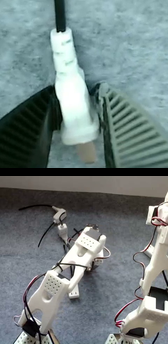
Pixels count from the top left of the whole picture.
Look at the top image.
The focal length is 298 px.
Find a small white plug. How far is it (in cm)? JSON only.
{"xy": [72, 112], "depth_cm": 12.3}
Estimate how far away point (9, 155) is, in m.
0.091
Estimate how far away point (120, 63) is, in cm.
13.5
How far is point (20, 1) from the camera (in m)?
0.117
